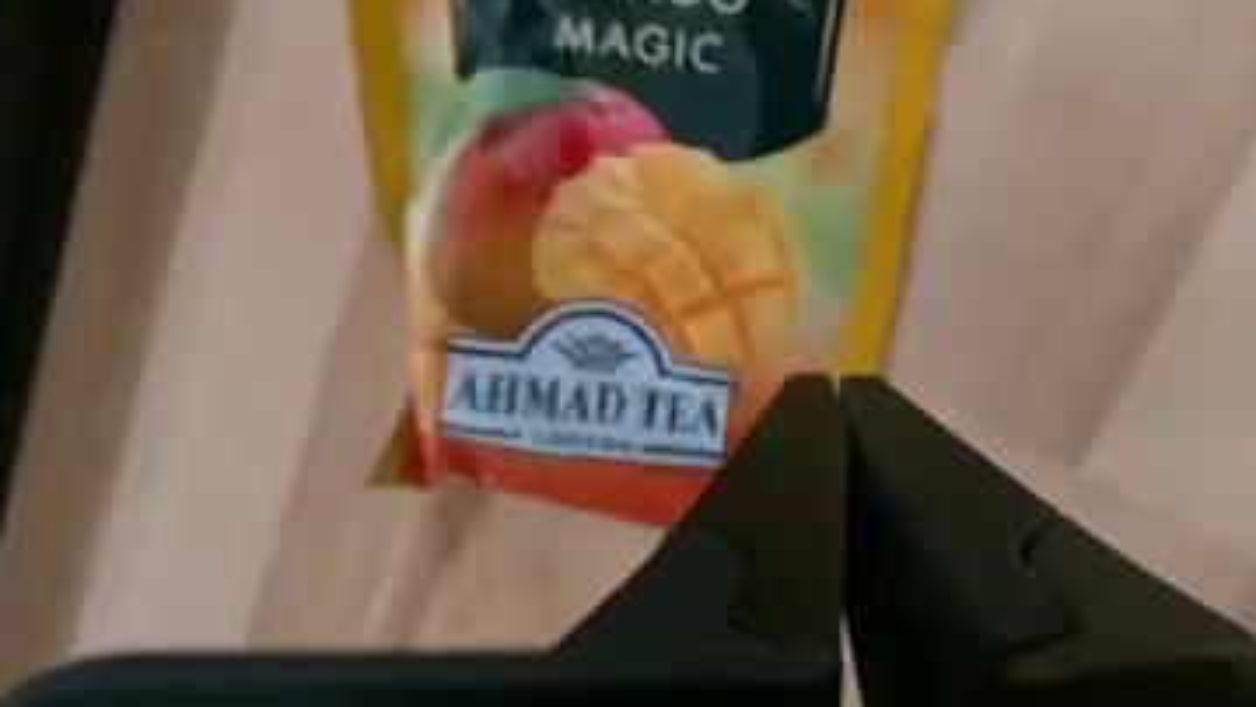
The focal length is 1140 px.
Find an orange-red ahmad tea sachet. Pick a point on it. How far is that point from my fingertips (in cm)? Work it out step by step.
Where the fingertips would meet: pixel (842, 436), depth ≈ 11.0 cm
Orange-red ahmad tea sachet: pixel (652, 40), depth ≈ 12.3 cm
Forward = object depth − fingertip depth = 12.3 − 11.0 = 1.3 cm
Right of the fingertips ≈ -1.9 cm
Down from the fingertips ≈ -4.1 cm
Total distance = √(forward² + right² + down²) = √(1.3² + (-1.9)² + (-4.1)²) = 4.7 cm
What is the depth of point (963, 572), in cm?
6.7
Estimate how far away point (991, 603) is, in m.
0.06
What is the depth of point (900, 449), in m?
0.09
